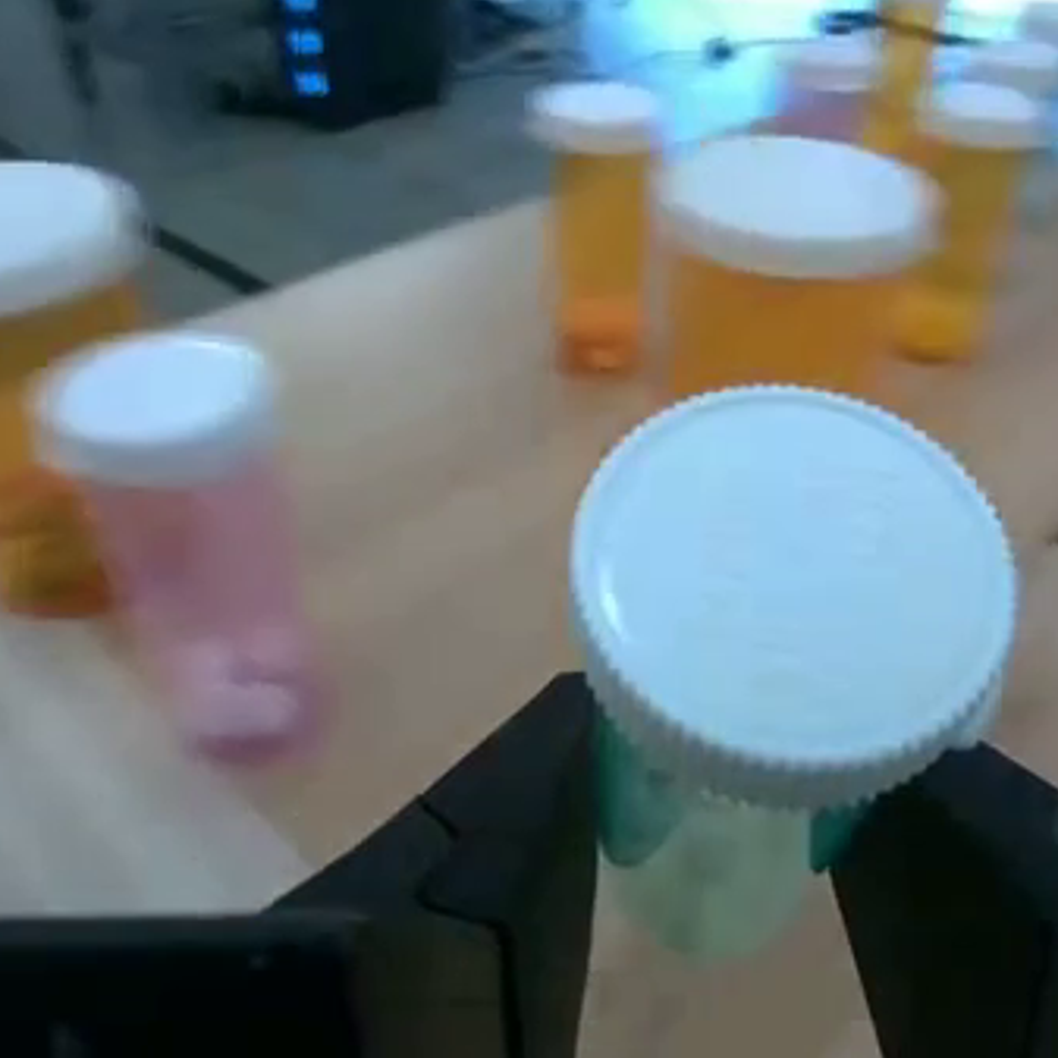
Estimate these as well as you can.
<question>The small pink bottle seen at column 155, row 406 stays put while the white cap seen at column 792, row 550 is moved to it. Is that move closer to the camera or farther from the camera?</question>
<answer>farther</answer>
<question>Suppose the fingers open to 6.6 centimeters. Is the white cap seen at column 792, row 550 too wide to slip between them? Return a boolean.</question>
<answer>false</answer>
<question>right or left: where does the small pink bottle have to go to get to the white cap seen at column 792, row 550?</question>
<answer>right</answer>
